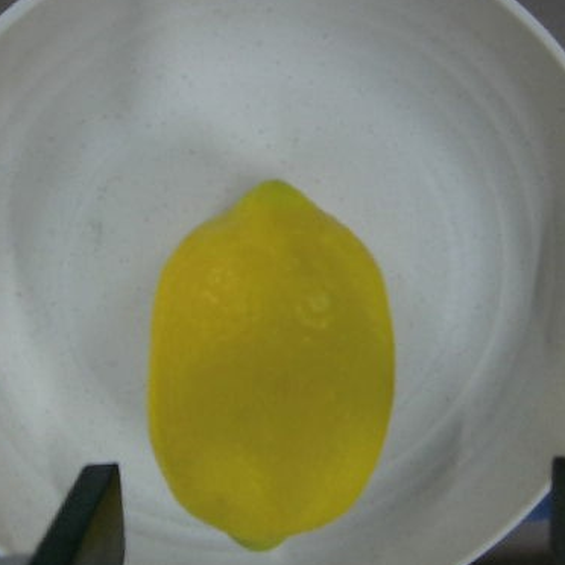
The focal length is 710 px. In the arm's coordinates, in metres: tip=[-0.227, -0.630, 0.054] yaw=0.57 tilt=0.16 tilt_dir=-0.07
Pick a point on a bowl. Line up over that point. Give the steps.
Bowl: at (207, 58)
Where the gripper would land: (331, 476)
Offset right in the image ~ -0.023 m
Offset up in the image ~ 0.094 m
Image right, in the arm's axes = (cos(yaw), sin(yaw)) = (cos(0.57), sin(0.57)) = (0.842, 0.540)
Image up, in the arm's axes = (-sin(yaw), cos(yaw)) = (-0.540, 0.842)
Move = offset right * image right + offset up * image up = -0.023 * (0.842, 0.540) + 0.094 * (-0.540, 0.842) = (-0.070, 0.067) m
Target = tip + move = (-0.227, -0.630) + (-0.070, 0.067) = (-0.297, -0.563) m
Distance to move = sqrt((-0.070)**2 + 0.067**2) = 0.097 m
Lined up already (within 0.02 m)? 0.097 >= 0.02, so no
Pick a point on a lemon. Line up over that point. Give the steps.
Lemon: at (271, 366)
Where the gripper would land: (331, 476)
Offset right in the image ~ -0.014 m
Offset up in the image ~ 0.029 m
Image right, in the arm's axes = (cos(yaw), sin(yaw)) = (cos(0.57), sin(0.57)) = (0.842, 0.540)
Image up, in the arm's axes = (-sin(yaw), cos(yaw)) = (-0.540, 0.842)
Move = offset right * image right + offset up * image up = -0.014 * (0.842, 0.540) + 0.029 * (-0.540, 0.842) = (-0.027, 0.017) m
Target = tip + move = (-0.227, -0.630) + (-0.027, 0.017) = (-0.254, -0.613) m
Distance to move = sqrt((-0.027)**2 + 0.017**2) = 0.032 m
Lined up already (within 0.02 m)? 0.032 >= 0.02, so no
